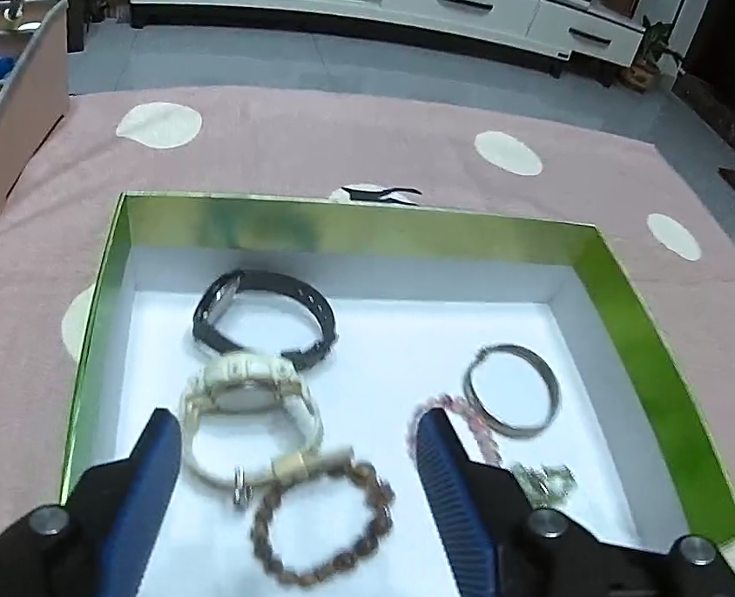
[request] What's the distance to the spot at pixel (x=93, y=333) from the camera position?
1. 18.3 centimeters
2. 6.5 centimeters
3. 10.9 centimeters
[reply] 1
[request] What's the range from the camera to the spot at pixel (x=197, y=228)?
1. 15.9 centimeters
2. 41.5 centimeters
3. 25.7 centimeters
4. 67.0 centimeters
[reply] 3
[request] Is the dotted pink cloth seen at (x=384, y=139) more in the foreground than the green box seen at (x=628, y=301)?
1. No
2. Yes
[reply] 1
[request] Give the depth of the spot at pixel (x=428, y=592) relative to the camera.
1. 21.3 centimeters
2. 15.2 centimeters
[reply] 1
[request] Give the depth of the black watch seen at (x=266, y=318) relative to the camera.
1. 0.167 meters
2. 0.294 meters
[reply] 2
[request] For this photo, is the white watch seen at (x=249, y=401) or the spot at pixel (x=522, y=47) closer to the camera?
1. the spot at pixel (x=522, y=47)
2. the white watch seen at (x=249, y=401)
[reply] 2
